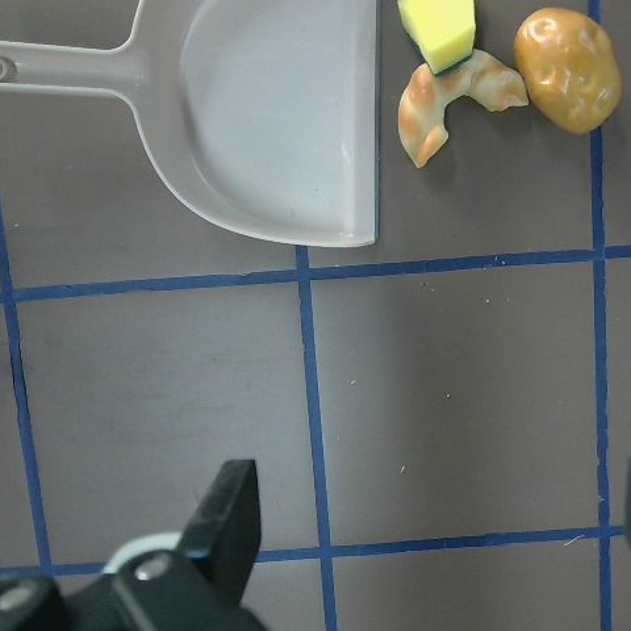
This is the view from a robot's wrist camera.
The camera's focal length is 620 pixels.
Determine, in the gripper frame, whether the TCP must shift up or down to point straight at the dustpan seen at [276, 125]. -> up
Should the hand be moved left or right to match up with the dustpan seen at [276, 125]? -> left
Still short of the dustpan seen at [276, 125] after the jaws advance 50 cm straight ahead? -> no
